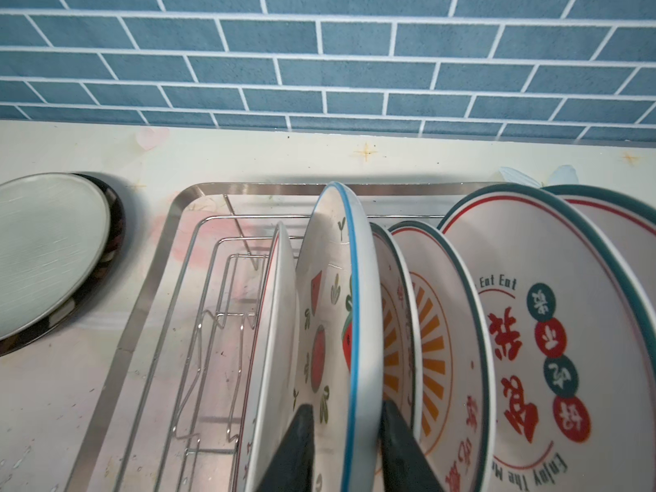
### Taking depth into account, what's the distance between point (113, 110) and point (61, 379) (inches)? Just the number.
15.9

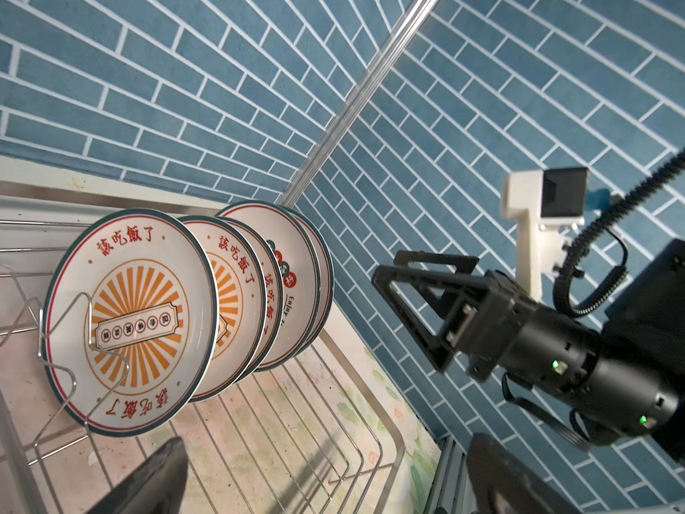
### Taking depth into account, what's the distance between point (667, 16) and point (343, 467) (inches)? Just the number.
33.3

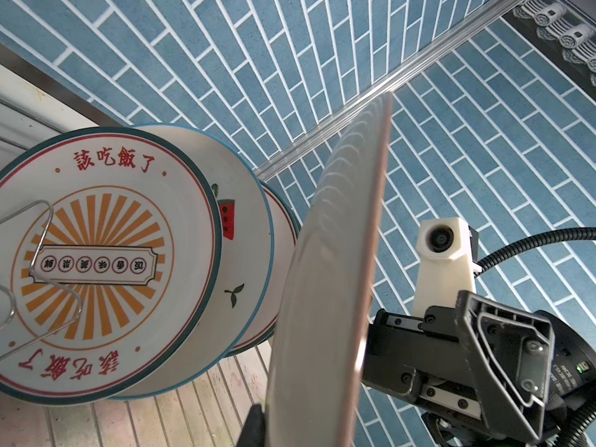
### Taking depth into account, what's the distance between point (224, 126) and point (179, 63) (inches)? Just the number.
6.7

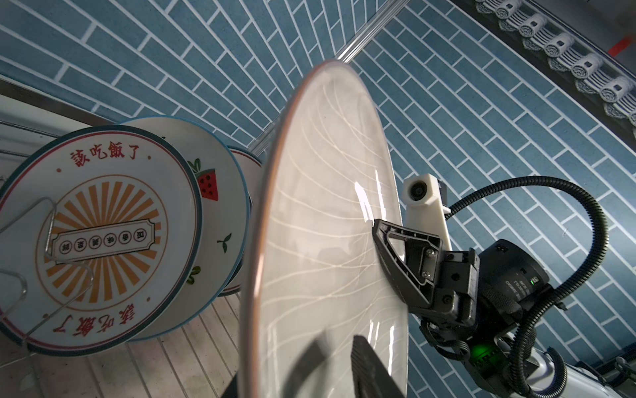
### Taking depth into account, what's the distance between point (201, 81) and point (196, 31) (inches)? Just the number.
3.9

